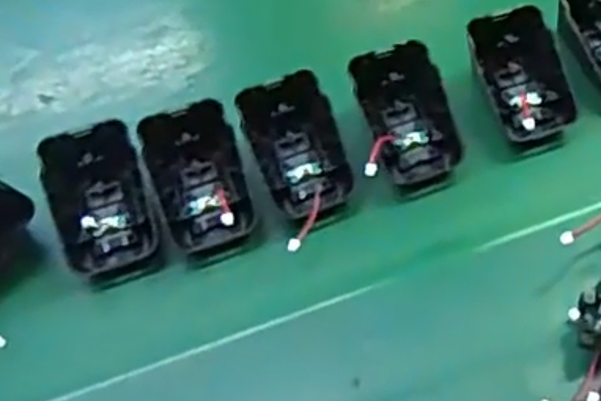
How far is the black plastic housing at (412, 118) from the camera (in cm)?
45.1
